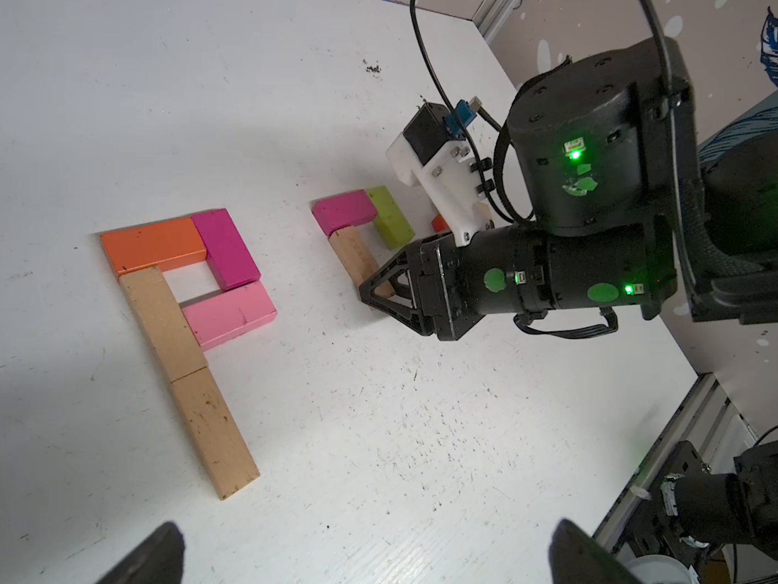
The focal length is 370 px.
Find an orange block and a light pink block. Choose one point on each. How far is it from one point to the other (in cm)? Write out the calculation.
Orange block: pixel (165, 245), depth ≈ 26.3 cm
Light pink block: pixel (239, 310), depth ≈ 27.0 cm
Offset in the image plane ≈ 6.5 cm
Depth offset = 27.0 − 26.3 = 0.7 cm
Straight-line distance = √(offset in the image plane² + depth offset²) = √(6.5² + 0.7²) = 6.5 cm
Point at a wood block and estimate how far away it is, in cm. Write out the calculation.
Location: (224, 453)
Edges: (186, 376), (240, 487)
Apparent span = √((240 − 186)² + (487 − 376)²) = 123 px
Actual span ≈ 7.4 cm
Depth = focal length × actual span ÷ apparent span = 370 × 7.4 ÷ 123 = 22.3 cm
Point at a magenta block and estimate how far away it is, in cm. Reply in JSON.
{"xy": [342, 211], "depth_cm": 35.3}
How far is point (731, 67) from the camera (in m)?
0.49
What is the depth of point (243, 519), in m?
0.24
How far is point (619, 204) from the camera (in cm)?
17.5
